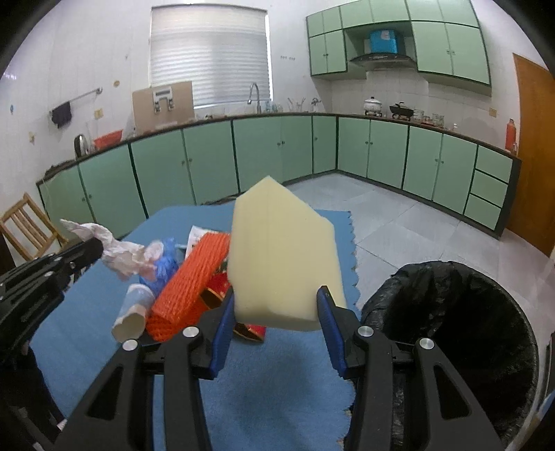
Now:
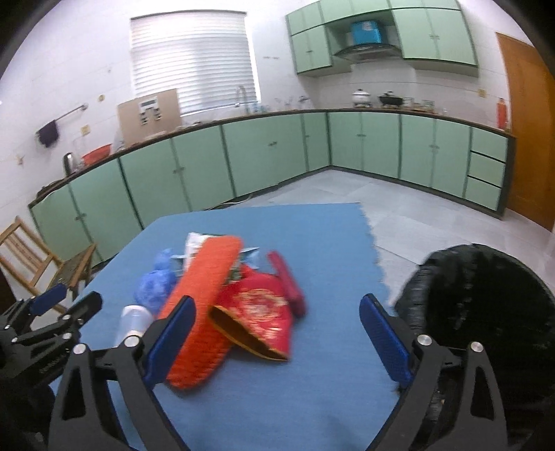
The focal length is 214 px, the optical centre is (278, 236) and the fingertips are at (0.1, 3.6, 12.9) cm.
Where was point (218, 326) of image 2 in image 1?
[207, 306]
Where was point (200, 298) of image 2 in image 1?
[195, 282]
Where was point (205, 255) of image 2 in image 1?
[203, 247]
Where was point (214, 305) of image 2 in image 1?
[206, 288]
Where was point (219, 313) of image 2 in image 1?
[211, 296]
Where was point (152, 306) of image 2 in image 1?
[154, 286]
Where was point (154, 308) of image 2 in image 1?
[155, 288]
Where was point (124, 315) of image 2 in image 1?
[129, 292]
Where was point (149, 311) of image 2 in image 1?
[151, 290]
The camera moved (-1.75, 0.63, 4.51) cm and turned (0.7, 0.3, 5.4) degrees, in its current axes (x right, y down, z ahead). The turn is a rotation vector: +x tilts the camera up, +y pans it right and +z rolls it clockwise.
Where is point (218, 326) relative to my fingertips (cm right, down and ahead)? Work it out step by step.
Match in image 1: (207, 306)
Lens distortion: too large to triangulate
Depth by eye ≈ 18.4 cm
Right of the camera ≈ -5.7 cm
Down from the camera ≈ 8.6 cm
Offset = (right, down, depth) - fingertips = (-5.7, 8.6, 18.4) - (0.1, 3.6, 12.9) = (-5.8, 5.0, 5.5) cm
If I closed now, would that point be between the fingertips? no
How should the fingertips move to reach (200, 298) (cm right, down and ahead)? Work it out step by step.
Match in image 1: (195, 282)
Lens distortion: small
Corrected for the turn = (195, 282) rotated by (-0.7, -0.3, -5.4) degrees = (198, 293)
Parallax in y = 293 - 298 = -5 px, too small to triangulate
Depth by eye ≈ 17.3 cm
Right of the camera ≈ -6.8 cm
Down from the camera ≈ 5.4 cm
Offset = (right, down, depth) - fingertips = (-6.8, 5.4, 17.3) - (0.1, 3.6, 12.9) = (-6.9, 1.8, 4.4) cm
If I closed now, would that point be between the fingertips? no
